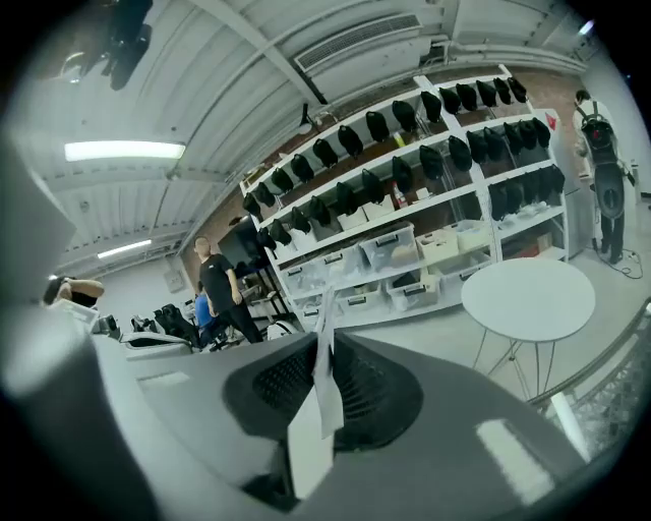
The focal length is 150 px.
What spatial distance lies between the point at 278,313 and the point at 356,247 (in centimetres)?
182.0

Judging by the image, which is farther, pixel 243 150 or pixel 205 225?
pixel 205 225

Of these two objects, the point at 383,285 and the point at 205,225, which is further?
the point at 205,225

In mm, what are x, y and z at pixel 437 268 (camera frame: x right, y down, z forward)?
(909, 77, 1114)

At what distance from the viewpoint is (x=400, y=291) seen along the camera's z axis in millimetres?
1130

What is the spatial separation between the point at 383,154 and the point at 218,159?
2.425 m

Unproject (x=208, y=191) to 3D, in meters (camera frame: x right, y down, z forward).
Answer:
(-2.443, -1.364, 2.501)

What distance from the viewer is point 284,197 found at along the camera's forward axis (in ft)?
6.656

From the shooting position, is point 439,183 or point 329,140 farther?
point 439,183

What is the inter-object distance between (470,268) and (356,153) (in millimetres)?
1204

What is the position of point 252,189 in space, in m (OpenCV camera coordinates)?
(-0.790, -0.724, 1.432)

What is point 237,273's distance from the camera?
2.254 m

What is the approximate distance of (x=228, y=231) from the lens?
2678 mm

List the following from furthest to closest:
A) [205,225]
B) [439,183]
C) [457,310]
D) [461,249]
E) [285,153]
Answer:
1. [205,225]
2. [285,153]
3. [439,183]
4. [457,310]
5. [461,249]

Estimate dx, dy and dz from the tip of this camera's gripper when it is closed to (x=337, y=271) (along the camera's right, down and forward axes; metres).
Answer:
(0.089, 0.061, 1.296)

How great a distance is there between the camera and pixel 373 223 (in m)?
1.146

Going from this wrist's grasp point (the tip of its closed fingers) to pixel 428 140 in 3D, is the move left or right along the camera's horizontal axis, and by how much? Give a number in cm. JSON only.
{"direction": "right", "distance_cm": 71.6}

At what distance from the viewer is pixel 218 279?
1594mm

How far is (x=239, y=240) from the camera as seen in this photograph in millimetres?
1991

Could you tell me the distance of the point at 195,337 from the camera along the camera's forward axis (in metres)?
1.823

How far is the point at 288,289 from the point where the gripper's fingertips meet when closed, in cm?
160.8

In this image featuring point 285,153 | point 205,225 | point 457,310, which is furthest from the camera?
point 205,225

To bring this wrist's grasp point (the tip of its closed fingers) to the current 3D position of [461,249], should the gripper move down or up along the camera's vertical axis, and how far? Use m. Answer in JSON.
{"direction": "up", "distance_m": 0.116}

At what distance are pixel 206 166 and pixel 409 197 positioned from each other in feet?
9.449

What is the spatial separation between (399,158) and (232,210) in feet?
9.126

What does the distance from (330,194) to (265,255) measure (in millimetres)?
1109

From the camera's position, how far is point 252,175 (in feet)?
4.575
